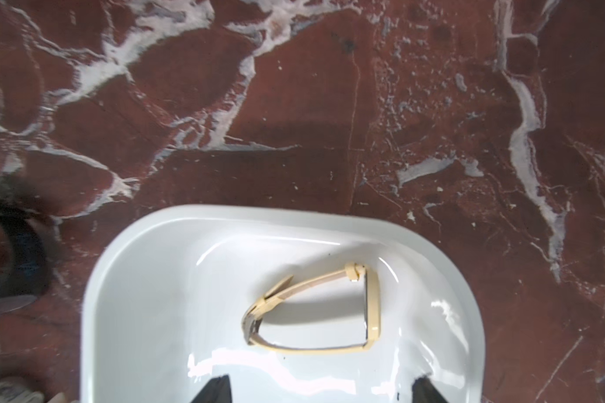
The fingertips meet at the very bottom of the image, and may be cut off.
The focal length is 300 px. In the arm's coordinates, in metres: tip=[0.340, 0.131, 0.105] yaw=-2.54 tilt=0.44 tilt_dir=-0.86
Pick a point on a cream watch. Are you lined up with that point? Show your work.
Cream watch: pixel (373, 312)
Where the gripper would land: (324, 312)
Offset right in the picture ≈ 0.026 m
Offset up in the picture ≈ 0.009 m
Picture right, in the arm's axes = (cos(yaw), sin(yaw)) = (cos(-2.54), sin(-2.54)) = (-0.824, -0.566)
Picture up, in the arm's axes = (-sin(yaw), cos(yaw)) = (0.566, -0.824)
Move = offset right × picture right + offset up × picture up = 0.026 × (-0.824, -0.566) + 0.009 × (0.566, -0.824) = (-0.016, -0.022) m
Target = tip + move = (0.340, 0.131) + (-0.016, -0.022) = (0.324, 0.109) m
Distance to move = √((-0.016)² + (-0.022)²) = 0.027 m
Lined up (within 0.02 m)? 0.027 ≥ 0.02, so no
